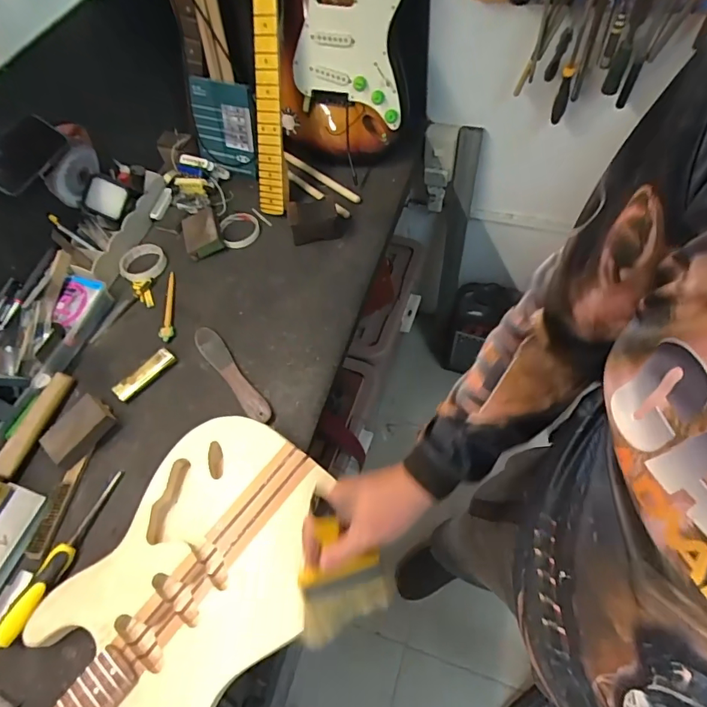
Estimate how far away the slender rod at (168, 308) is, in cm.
85.7
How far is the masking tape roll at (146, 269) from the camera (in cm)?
91.4
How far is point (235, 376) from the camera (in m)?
0.776
